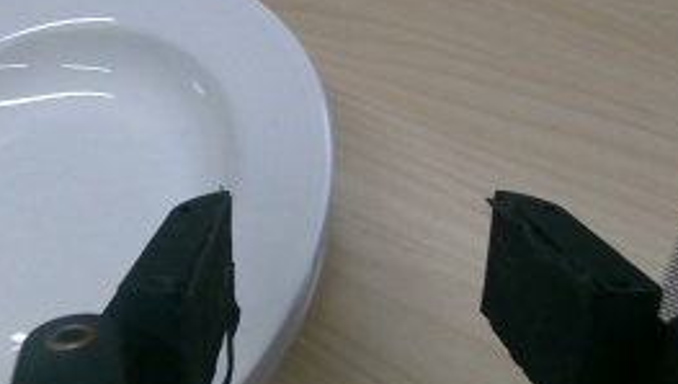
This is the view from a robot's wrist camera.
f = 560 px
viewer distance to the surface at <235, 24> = 21.5 cm
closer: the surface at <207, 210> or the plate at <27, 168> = the surface at <207, 210>
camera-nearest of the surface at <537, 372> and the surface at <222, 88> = the surface at <537, 372>
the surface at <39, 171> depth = 21.6 cm
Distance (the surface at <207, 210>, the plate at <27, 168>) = 16.2 cm
